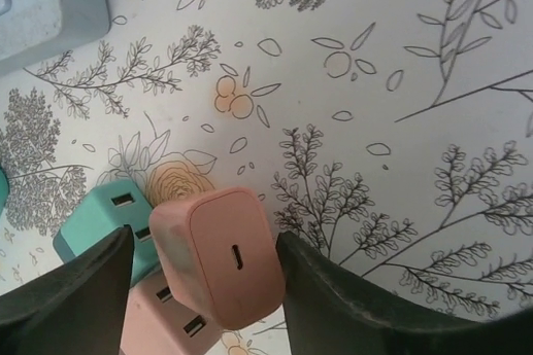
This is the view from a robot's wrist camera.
Which direction, left or right, should a viewer glance to move from the pink plug near x=212, y=251 over to the loose teal plug near x=99, y=225 in this picture? left
When shrinking the frame from the right edge only, which survives the crop longest, the loose teal plug near x=99, y=225 or the pink plug near x=212, y=251? the loose teal plug
